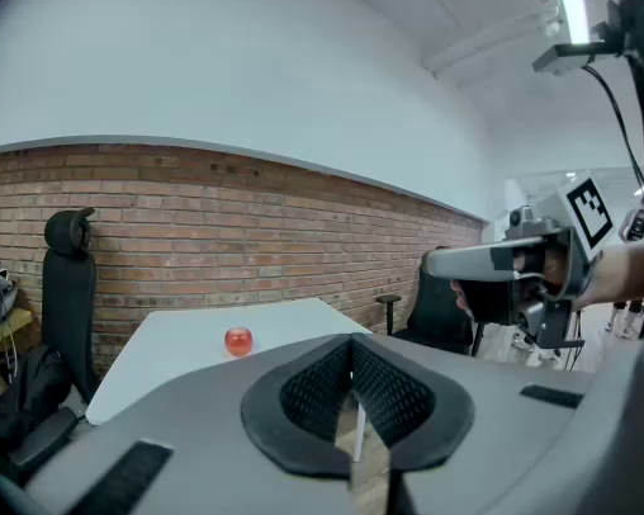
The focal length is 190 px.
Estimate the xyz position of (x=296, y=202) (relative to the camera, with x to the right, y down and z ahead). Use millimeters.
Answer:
(-133, -273, 933)

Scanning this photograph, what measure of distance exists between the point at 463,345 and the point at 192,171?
175.8 cm

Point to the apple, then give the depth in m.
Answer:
(238, 339), 0.475 m

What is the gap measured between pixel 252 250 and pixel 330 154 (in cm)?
57.6

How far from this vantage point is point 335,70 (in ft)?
2.540

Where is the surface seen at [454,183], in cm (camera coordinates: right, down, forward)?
(120.2, -68.5, 142.3)

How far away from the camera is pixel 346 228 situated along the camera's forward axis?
1089 mm

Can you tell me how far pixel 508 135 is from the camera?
1.756m

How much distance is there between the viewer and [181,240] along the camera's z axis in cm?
72.4

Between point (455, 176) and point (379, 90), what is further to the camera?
point (455, 176)

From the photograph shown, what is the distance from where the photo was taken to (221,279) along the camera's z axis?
0.814 m

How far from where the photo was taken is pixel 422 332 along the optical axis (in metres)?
1.204

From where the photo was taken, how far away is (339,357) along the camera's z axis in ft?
0.318

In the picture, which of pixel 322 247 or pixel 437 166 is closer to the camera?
pixel 322 247

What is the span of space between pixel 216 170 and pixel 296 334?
740 millimetres

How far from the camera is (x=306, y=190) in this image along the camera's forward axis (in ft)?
3.111

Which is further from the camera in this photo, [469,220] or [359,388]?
[469,220]

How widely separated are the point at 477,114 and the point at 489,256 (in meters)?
3.183
